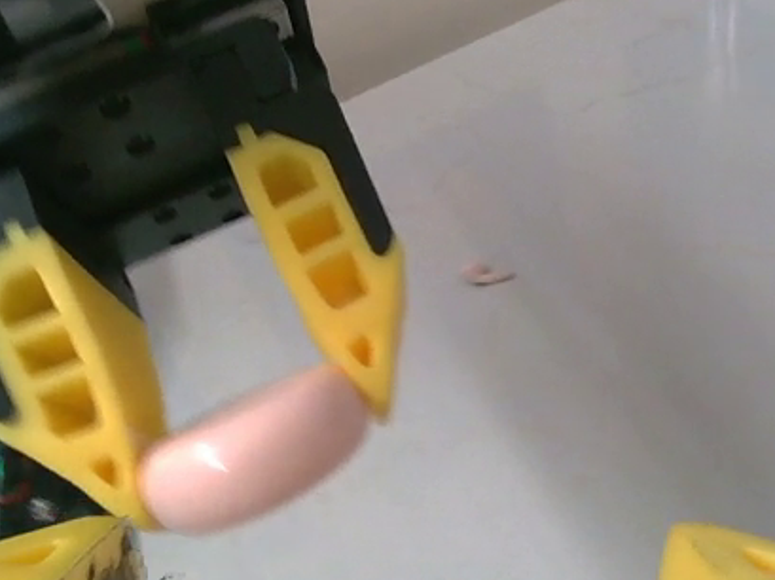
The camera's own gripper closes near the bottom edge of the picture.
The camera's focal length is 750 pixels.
> Is the pointing axis of your fingers within 10 mm of the case at (249,450)? True or false?
false
> gripper pushed 210 mm where it points... still short of the small pink scrap at (489,277)? True or false?
true
> Looking at the image, does the small pink scrap at (489,277) sit to the right of the end effector? True or false?
true
> How much approach distance remains between the fingertips and the case at (249,450), in mm? A rough figure will do. Reply in plain English.
38 mm forward.
